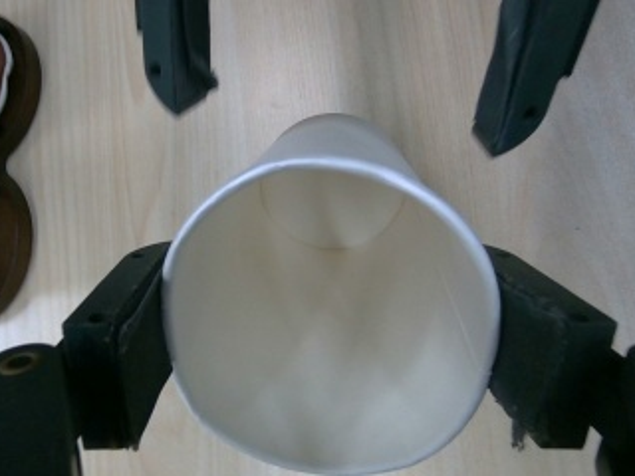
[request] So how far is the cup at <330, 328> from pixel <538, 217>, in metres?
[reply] 0.113
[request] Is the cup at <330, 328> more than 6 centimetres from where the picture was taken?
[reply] Yes
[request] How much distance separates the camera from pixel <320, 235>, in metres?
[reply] 0.164
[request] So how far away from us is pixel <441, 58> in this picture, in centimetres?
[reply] 20.1
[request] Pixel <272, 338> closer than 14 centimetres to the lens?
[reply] Yes
